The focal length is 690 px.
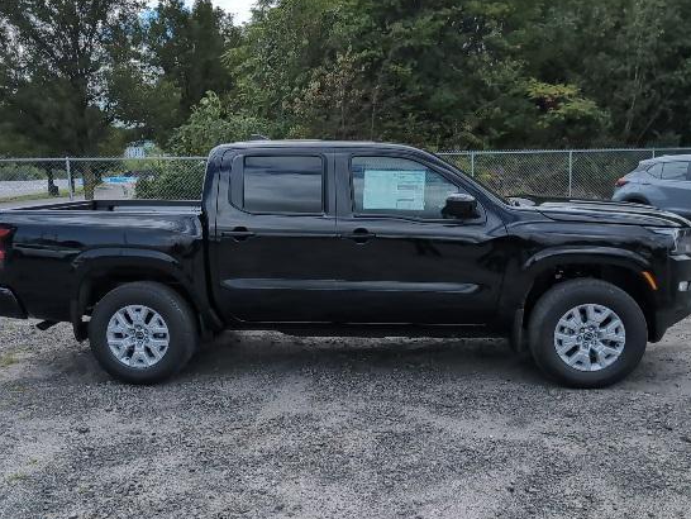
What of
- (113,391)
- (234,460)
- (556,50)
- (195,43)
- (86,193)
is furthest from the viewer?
(195,43)

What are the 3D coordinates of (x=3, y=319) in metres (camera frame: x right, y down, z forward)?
(-3.68, 0.65, 7.43)

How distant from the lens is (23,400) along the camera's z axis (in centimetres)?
498

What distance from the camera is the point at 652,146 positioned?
21519mm

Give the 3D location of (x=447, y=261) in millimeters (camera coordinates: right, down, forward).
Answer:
(747, 14, 5087)

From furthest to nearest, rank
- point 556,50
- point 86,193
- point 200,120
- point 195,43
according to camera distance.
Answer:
point 195,43
point 556,50
point 200,120
point 86,193

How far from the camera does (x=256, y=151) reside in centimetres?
533

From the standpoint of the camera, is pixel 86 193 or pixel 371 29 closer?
pixel 86 193

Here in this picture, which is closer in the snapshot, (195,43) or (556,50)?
(556,50)

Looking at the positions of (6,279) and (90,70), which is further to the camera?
(90,70)

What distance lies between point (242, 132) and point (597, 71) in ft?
36.9

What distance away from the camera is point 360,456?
3.95 metres

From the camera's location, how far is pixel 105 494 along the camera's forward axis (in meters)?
3.55

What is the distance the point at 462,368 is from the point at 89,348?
3.39m

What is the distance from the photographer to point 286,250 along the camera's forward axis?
204 inches

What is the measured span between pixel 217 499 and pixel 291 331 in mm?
1998

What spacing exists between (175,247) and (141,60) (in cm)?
3126

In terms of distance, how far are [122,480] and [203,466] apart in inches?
17.1

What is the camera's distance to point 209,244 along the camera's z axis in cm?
520

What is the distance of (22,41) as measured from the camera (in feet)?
98.2

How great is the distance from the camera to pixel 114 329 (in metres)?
5.22

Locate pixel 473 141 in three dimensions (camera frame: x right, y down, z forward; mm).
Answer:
(3560, -3278, 19295)

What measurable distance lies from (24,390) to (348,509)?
307 centimetres
